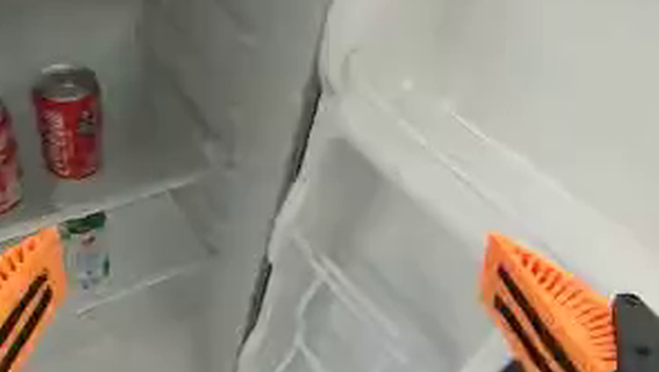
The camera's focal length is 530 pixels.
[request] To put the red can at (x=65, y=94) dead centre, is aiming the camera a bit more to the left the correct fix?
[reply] yes
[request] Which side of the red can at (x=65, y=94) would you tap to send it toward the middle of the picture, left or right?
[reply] left
